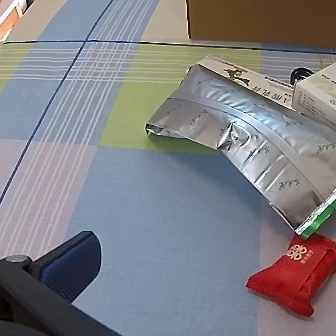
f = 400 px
Relative to the camera, the spot at x=10, y=278 sits at a depth of 88 mm.
The distance between the camera and the small red candy wrapper at x=302, y=271 comes out to 236 mm.
The z-distance from the camera to the crumpled silver foil pouch at x=251, y=141 is 273 mm.
The z-distance from the camera to the spot at x=283, y=13 is 401 mm.
